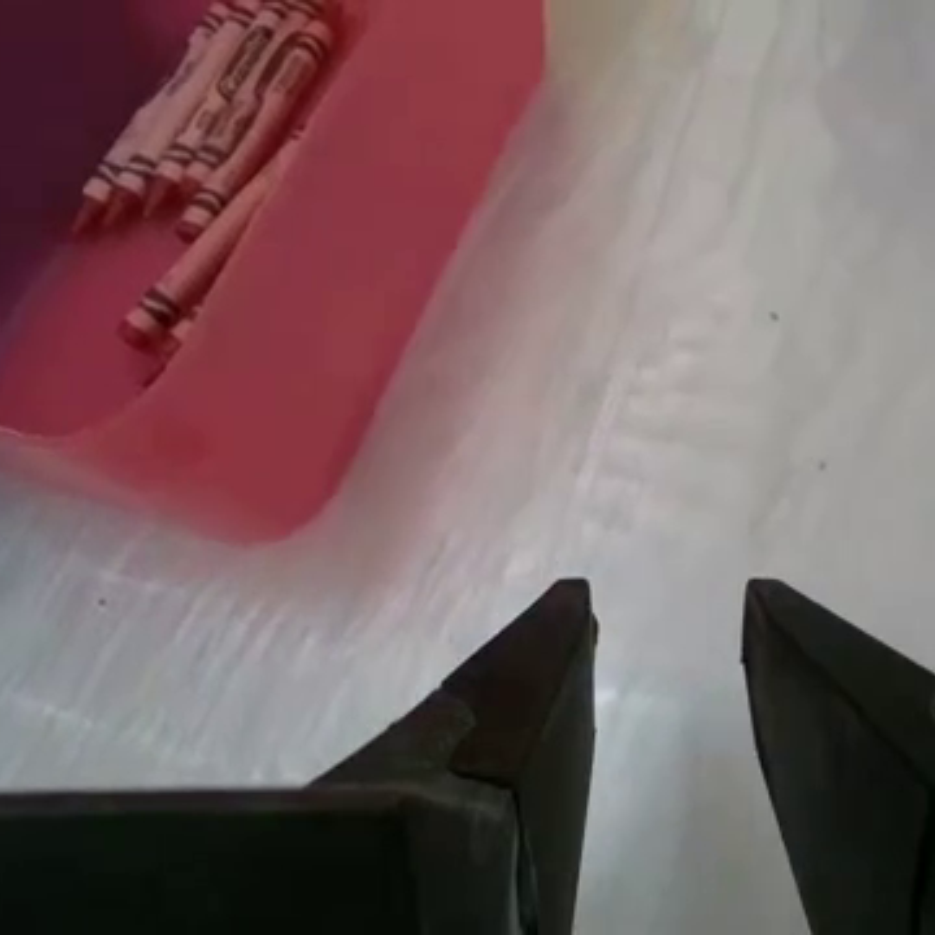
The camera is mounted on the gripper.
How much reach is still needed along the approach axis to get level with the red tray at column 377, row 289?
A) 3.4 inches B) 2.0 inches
A
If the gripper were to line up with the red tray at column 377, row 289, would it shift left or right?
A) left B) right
A
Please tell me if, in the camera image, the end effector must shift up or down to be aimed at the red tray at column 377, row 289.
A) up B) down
A
